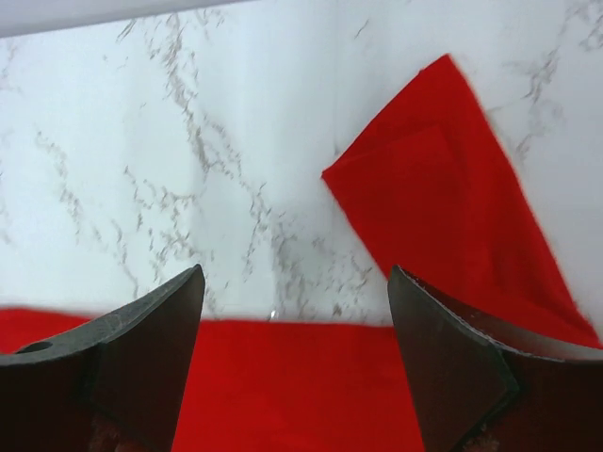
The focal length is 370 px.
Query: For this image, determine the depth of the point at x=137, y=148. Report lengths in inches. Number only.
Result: 8.9
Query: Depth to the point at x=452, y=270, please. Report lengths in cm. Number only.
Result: 17.0
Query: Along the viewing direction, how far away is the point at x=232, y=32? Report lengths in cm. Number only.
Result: 21.5
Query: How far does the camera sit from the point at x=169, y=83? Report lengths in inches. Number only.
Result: 8.8
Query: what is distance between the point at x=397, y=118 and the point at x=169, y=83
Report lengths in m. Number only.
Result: 0.138
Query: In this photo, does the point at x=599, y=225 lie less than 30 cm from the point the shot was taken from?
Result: Yes
